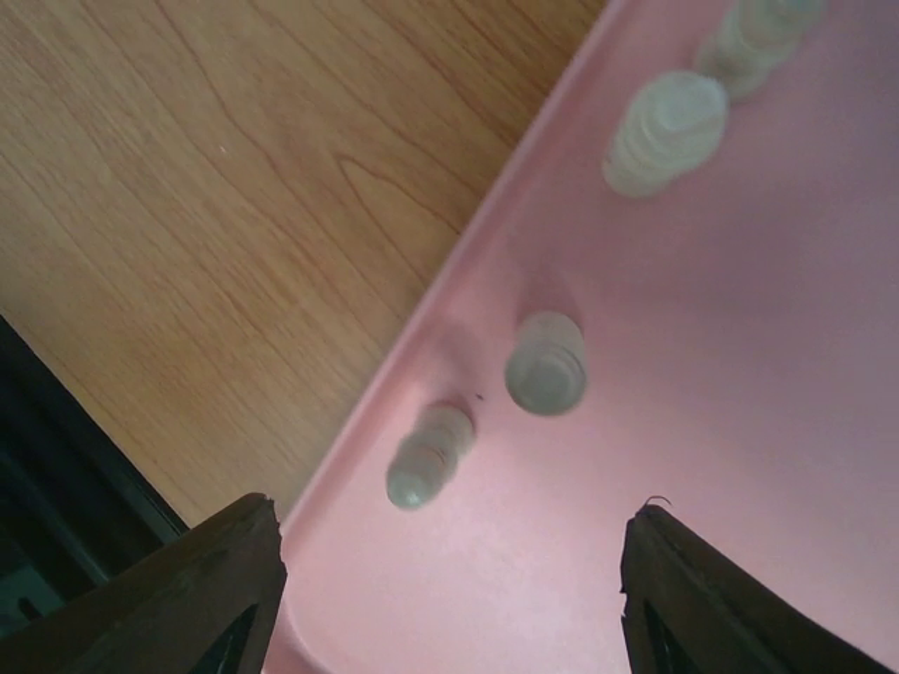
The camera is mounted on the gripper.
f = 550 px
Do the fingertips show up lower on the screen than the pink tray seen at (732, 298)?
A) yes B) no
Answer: A)
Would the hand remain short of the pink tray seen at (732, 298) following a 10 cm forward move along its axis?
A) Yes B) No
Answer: B)
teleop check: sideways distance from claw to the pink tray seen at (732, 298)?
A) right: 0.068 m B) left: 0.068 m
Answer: A)
